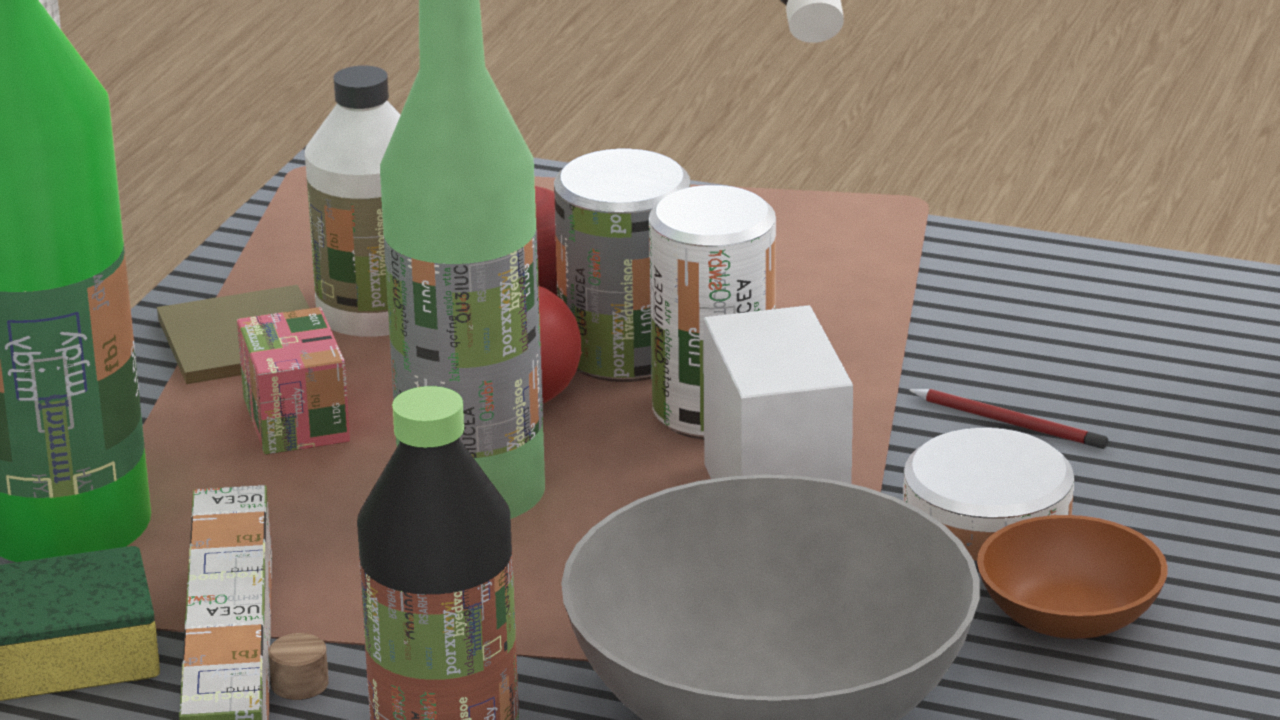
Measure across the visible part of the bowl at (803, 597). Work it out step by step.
Physical span ≈ 18.9 cm
Endpoints: (563, 597), (978, 597)
Span in pixels = 978 - 563 = 415 px
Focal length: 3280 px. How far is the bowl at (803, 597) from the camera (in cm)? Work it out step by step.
Depth = focal length · physical span / span in pixels = 3280 · 18.9 / 415 = 149.4 cm
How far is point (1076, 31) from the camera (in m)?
3.752
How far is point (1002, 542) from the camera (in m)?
1.607
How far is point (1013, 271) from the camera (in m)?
1.914
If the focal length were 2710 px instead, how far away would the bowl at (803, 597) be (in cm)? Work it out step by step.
Depth = focal length · physical span / span in pixels = 2710 · 18.9 / 415 = 123.4 cm
